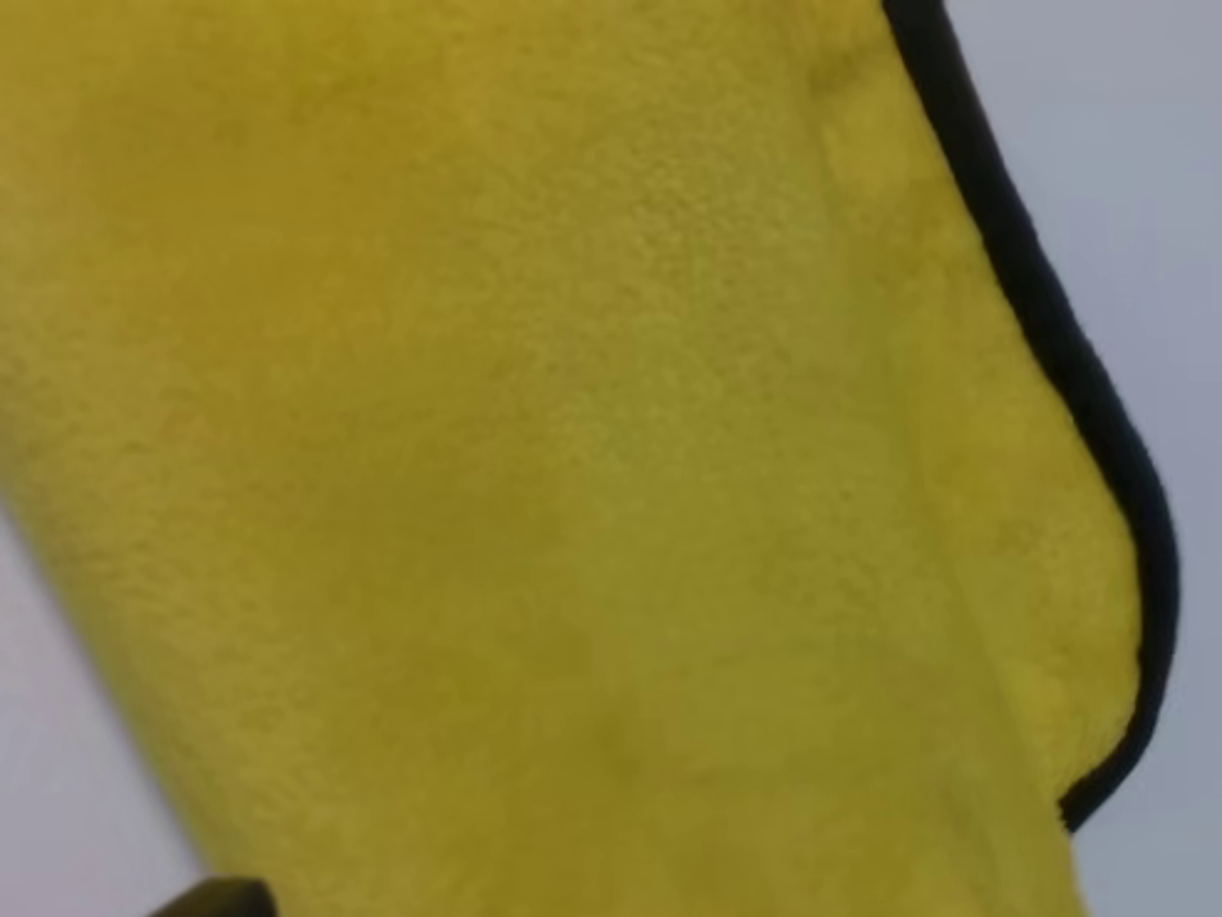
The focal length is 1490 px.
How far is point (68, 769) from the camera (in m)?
0.203
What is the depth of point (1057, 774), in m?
0.247
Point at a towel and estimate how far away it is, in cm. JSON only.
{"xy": [568, 546], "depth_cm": 21.8}
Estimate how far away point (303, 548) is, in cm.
20.5
